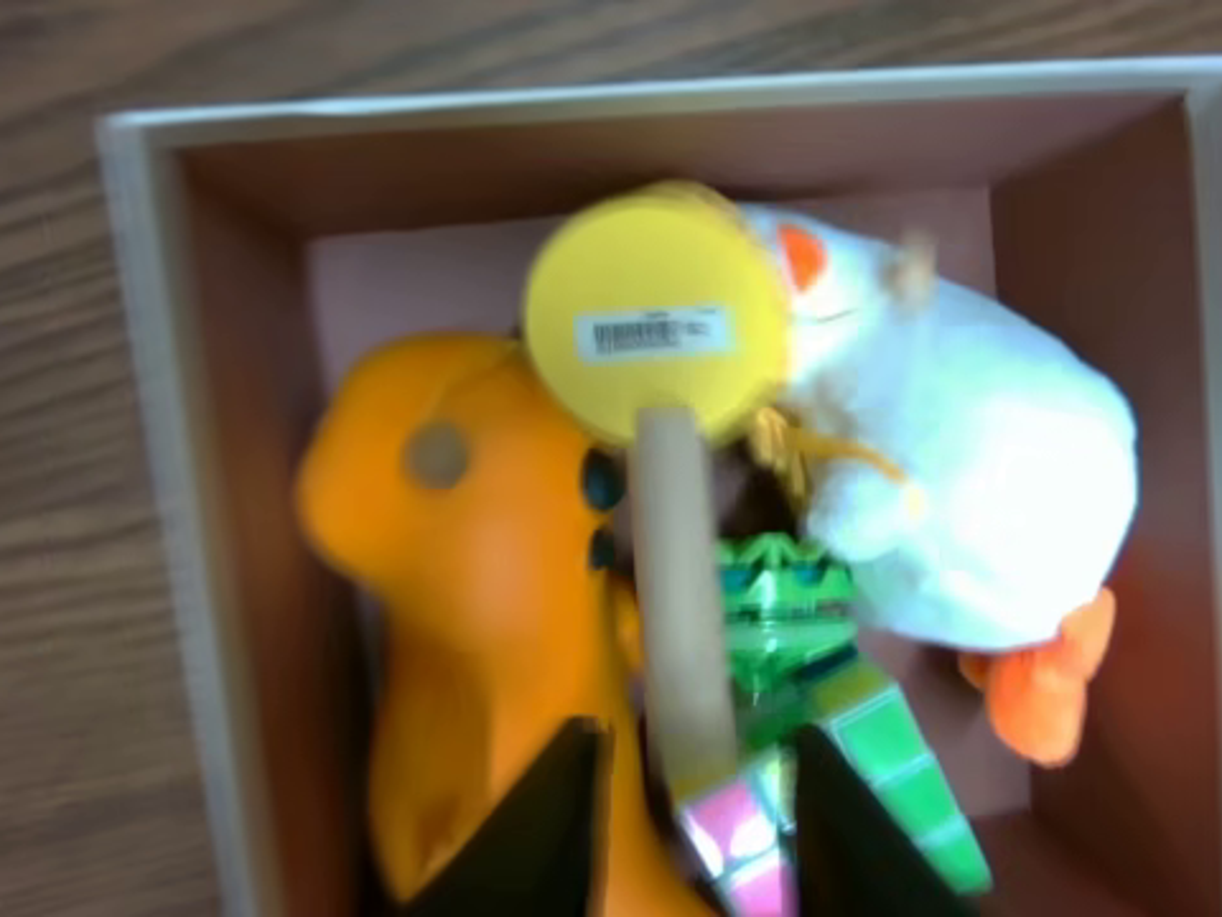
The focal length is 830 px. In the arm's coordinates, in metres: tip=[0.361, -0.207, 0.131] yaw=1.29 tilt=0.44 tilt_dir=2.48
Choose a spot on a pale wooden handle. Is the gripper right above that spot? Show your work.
Pale wooden handle: pixel (670, 467)
Where the gripper would land: (629, 607)
Offset right in the picture ≈ 0.007 m
Offset up in the picture ≈ 0.029 m
Picture right, in the arm's axes = (cos(yaw), sin(yaw)) = (cos(1.29), sin(1.29)) = (0.277, 0.961)
Picture up, in the arm's axes = (-sin(yaw), cos(yaw)) = (-0.961, 0.277)
Move = offset right · picture right + offset up · picture up = 0.007 · (0.277, 0.961) + 0.029 · (-0.961, 0.277) = (-0.026, 0.015) m
New position = tip + move = (0.361, -0.207) + (-0.026, 0.015) = (0.335, -0.192) m
Distance to move = √((-0.026)² + 0.015²) = 0.030 m
Lined up (within 0.02 m)? 0.030 ≥ 0.02, so no
